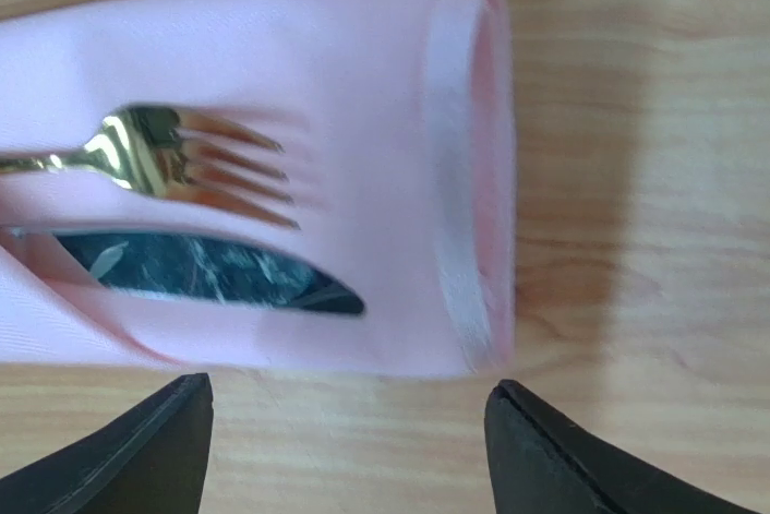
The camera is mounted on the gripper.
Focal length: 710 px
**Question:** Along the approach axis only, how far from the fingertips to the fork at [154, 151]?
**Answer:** 1.9 in

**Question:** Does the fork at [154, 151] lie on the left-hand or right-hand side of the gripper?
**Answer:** left

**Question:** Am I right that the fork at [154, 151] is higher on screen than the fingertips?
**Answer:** yes

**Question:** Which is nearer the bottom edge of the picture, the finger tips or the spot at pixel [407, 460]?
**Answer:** the spot at pixel [407, 460]

